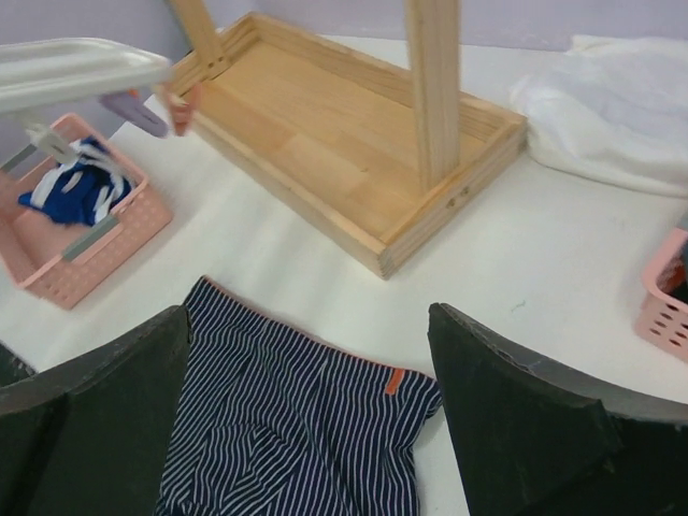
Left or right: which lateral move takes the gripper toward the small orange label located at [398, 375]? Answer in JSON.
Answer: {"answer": "right"}
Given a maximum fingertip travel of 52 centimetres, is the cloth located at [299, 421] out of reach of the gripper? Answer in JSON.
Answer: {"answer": false}
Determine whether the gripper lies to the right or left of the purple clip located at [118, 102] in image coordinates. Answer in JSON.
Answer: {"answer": "right"}
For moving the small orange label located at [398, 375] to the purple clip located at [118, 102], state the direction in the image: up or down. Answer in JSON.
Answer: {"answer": "up"}
